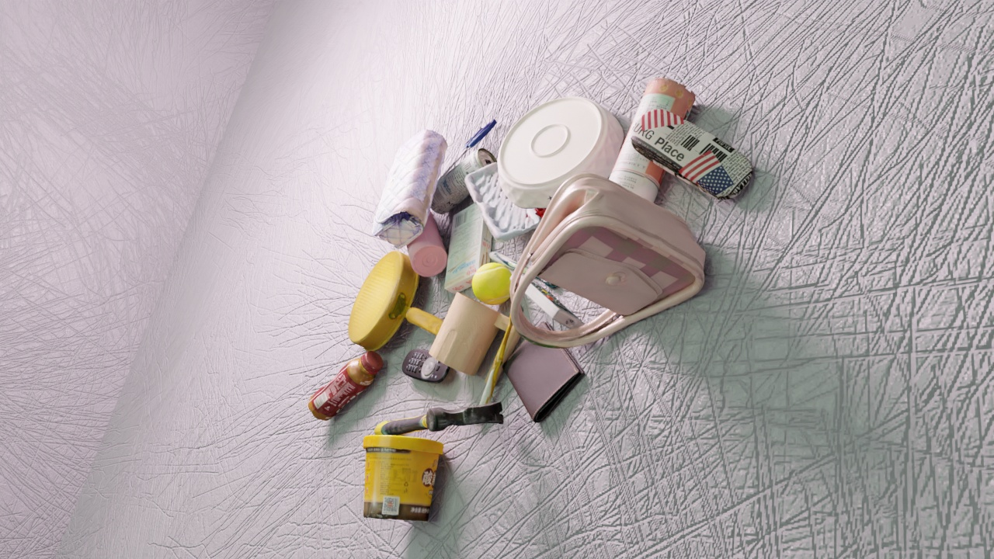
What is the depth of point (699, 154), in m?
0.858
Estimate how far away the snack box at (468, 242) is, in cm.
122.3
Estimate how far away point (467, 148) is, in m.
1.314
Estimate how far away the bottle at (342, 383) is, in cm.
131.3
